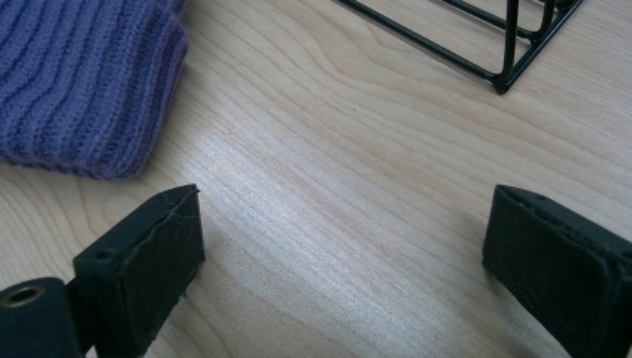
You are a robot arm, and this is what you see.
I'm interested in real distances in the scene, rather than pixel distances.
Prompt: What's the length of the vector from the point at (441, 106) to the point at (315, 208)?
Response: Roughly 6.4cm.

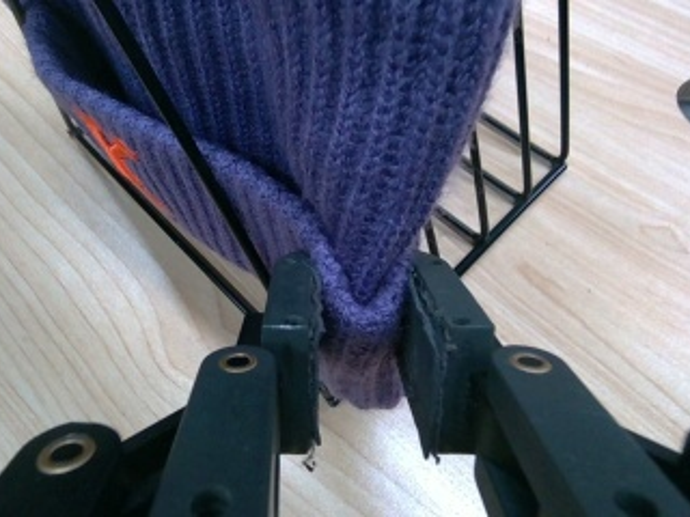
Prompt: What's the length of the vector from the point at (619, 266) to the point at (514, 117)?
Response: Roughly 9.1cm.

